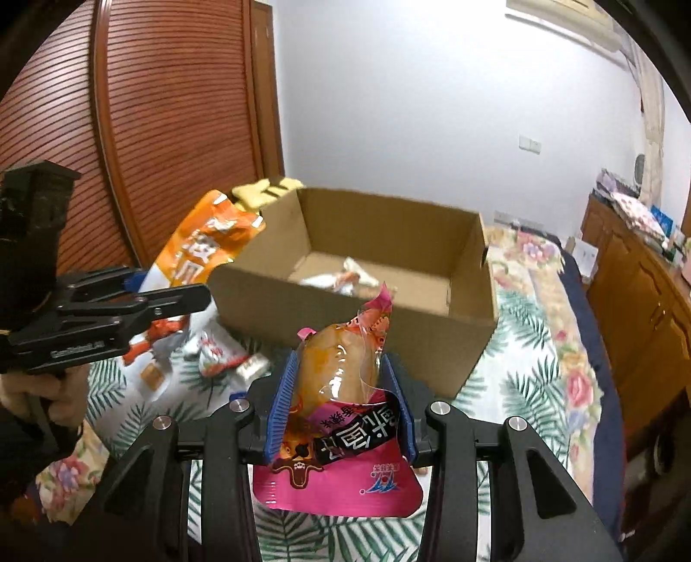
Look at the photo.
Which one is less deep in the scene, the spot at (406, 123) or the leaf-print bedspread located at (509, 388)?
leaf-print bedspread located at (509, 388)
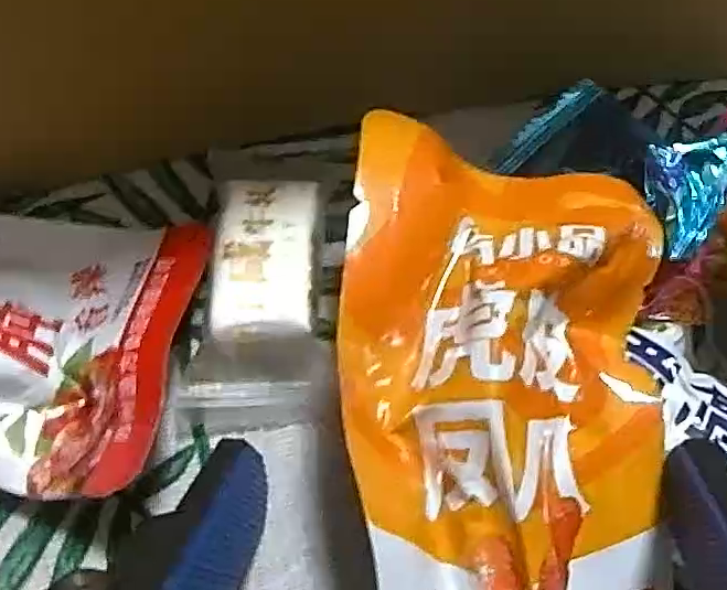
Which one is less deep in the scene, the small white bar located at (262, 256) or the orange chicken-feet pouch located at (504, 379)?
orange chicken-feet pouch
